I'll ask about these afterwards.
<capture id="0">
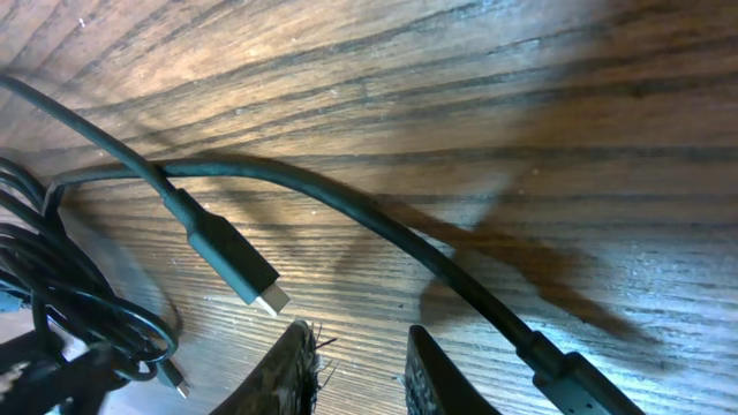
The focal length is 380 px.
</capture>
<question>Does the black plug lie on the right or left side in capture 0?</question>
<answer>left</answer>
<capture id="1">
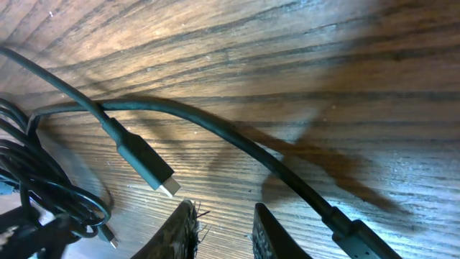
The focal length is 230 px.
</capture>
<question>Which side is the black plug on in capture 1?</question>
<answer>left</answer>
